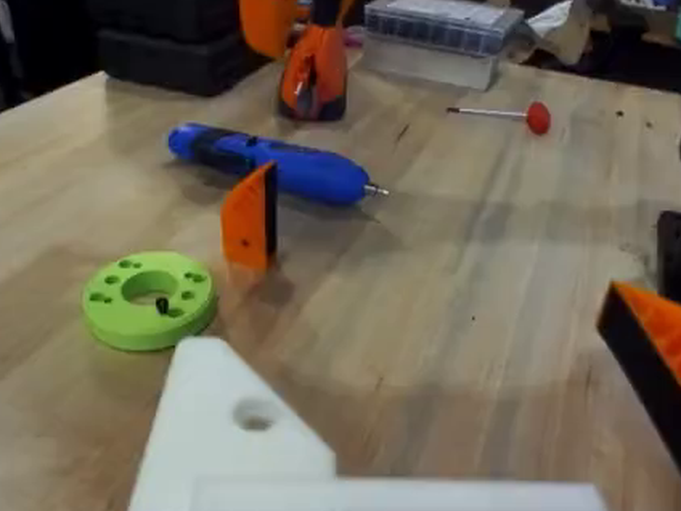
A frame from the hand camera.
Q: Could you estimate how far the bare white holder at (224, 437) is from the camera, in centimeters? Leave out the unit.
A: 12.2
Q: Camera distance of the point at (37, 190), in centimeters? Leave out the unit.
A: 53.5
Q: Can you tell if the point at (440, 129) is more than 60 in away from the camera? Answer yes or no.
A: No.
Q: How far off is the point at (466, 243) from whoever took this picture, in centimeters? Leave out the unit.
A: 51.1
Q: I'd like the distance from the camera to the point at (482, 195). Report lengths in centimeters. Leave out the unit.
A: 58.2
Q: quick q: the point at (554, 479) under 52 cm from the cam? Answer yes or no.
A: Yes.
